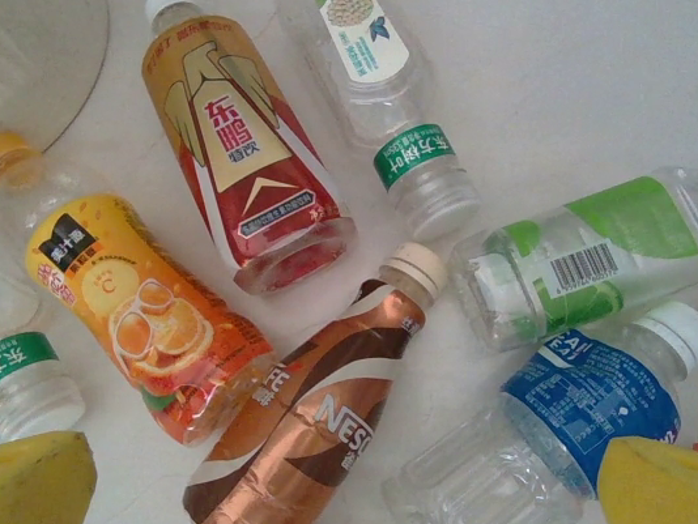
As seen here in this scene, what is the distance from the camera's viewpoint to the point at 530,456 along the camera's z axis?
20.0 cm

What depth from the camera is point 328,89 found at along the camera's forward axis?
263mm

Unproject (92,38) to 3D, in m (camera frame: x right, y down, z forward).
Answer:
(-0.161, -0.140, 0.320)

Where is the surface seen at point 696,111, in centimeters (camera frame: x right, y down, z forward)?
(19.7, -8.5, 29.5)

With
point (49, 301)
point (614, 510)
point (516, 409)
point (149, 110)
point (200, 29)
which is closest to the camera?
point (614, 510)

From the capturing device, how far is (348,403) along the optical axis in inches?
8.73

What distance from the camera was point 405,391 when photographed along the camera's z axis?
27.1 cm

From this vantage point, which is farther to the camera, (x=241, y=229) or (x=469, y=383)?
(x=469, y=383)

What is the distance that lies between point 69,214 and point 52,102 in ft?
0.32

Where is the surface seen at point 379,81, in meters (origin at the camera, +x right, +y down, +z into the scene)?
(0.015, -0.088, 0.253)

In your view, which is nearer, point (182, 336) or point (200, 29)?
point (182, 336)

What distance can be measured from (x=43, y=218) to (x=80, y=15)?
0.14m

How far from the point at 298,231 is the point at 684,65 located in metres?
0.25

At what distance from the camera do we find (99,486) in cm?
27.0

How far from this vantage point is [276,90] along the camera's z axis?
0.27 meters

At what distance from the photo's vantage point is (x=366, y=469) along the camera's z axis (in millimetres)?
262

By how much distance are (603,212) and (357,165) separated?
0.445ft

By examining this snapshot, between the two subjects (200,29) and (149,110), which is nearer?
(200,29)

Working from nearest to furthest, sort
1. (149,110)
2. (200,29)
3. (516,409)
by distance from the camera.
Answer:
(516,409) → (200,29) → (149,110)

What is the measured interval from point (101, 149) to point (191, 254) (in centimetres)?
9.3

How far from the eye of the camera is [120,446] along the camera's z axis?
0.27 meters

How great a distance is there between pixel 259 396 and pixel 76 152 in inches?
8.01

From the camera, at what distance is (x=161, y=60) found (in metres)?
0.26
